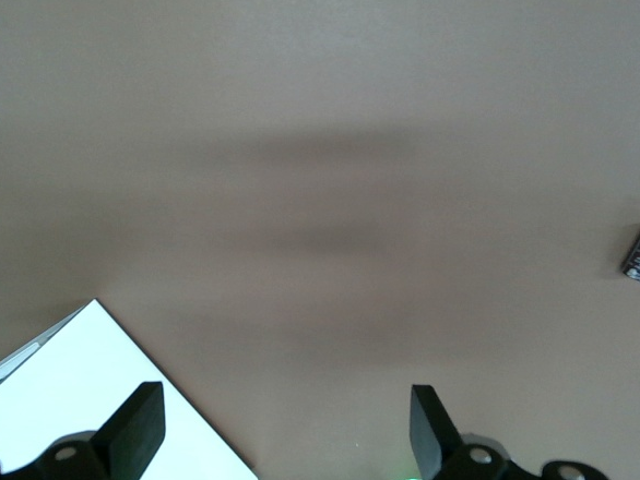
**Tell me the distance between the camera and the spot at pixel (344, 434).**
Around 0.591 meters

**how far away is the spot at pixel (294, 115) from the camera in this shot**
Around 0.432 meters

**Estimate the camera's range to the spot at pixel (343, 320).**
Around 0.520 meters

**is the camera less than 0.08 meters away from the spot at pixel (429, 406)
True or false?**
False

